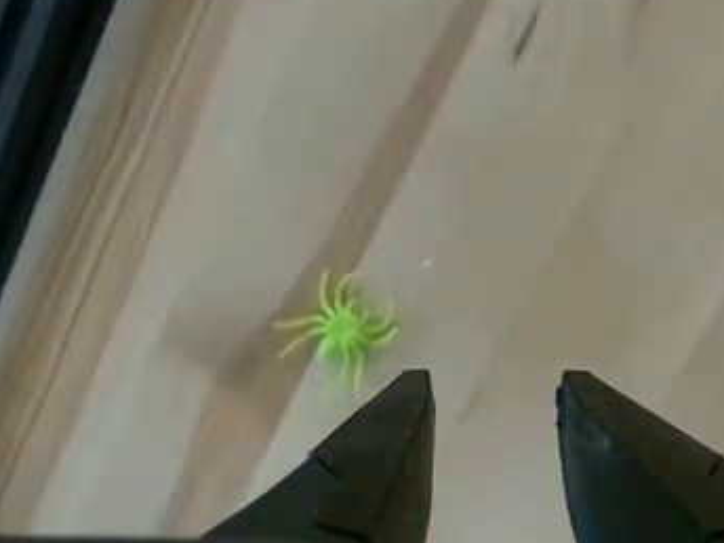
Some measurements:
1. I need to line up with the light green spider located at (335, 331). How far sideways? A rough figure will do.
left by 0.04 m
2. The light green spider located at (335, 331): how far in front of the fingers, along the direction the hand points? A rough figure will do.
0.08 m
